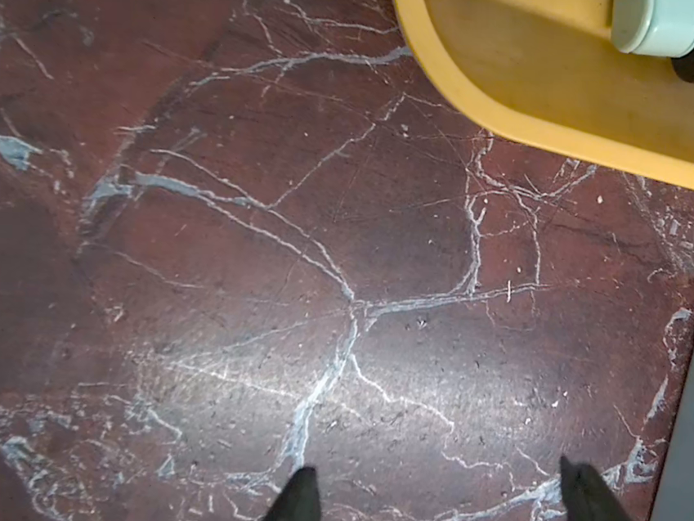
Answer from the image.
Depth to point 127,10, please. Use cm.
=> About 20.0 centimeters
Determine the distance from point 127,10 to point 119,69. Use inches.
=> About 0.8 inches
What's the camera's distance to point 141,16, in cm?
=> About 20.1 centimeters
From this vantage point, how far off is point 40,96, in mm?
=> About 205 millimeters
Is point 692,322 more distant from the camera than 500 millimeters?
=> No
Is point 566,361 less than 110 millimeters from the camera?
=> No
